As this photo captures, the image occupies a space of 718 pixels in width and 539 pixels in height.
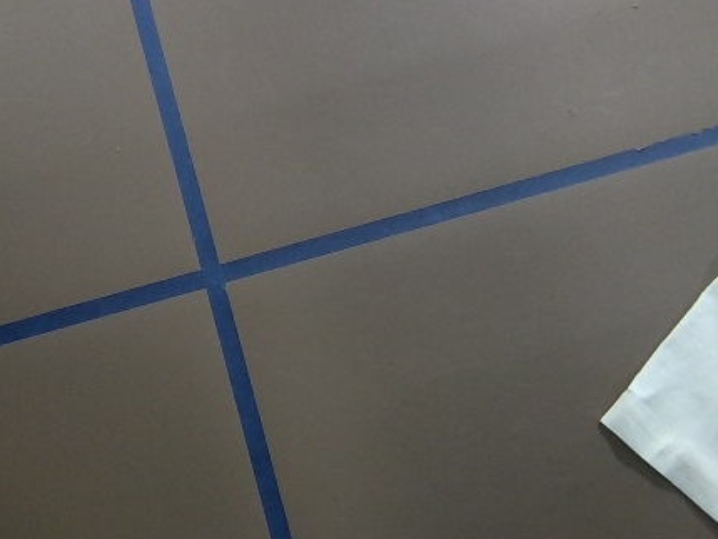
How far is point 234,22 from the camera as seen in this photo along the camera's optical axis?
0.413 metres

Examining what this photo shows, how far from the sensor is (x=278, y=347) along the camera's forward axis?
0.393m

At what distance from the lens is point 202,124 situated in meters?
0.406

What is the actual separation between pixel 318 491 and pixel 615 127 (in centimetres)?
24.3

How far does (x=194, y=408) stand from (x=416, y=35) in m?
0.227

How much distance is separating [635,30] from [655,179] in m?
0.082

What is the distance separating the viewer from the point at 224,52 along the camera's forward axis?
1.348ft

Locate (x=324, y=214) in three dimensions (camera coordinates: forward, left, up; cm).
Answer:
(40.2, 1.8, 2.9)

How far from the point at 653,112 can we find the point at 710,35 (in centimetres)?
5.5

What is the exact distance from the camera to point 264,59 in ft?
1.349

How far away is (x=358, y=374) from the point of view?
39.2cm

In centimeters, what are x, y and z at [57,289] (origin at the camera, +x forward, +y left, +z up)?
(39.3, 15.3, -1.0)

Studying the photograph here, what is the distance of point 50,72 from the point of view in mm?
407

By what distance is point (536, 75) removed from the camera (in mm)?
414

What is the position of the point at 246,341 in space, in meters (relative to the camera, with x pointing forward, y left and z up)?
(0.393, 0.057, -0.036)

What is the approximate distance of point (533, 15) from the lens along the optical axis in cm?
41.8

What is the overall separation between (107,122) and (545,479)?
289 millimetres

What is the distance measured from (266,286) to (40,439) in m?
0.134
